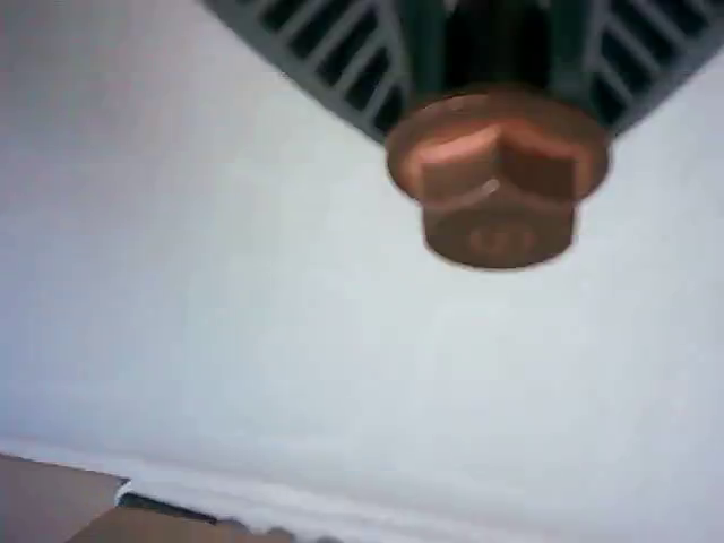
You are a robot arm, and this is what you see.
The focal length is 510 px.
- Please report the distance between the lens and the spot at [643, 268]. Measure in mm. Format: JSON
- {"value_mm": 311}
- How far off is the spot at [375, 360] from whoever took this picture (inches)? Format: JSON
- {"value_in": 10.8}
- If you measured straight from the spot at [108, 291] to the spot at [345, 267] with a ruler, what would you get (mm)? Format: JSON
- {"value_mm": 118}
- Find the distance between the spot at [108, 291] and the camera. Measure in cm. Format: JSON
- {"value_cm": 24.6}
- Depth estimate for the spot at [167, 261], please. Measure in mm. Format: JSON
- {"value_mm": 256}
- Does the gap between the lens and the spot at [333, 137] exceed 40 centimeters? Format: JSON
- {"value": false}
